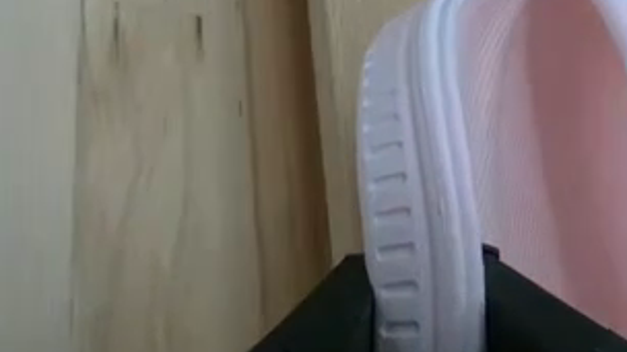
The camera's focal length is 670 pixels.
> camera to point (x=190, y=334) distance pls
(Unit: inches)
7.5
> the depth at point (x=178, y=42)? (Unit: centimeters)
21.8
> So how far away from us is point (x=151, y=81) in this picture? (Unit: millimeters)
210
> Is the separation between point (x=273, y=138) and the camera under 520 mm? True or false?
True
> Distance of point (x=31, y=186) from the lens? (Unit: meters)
0.186
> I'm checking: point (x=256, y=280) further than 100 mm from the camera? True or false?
True
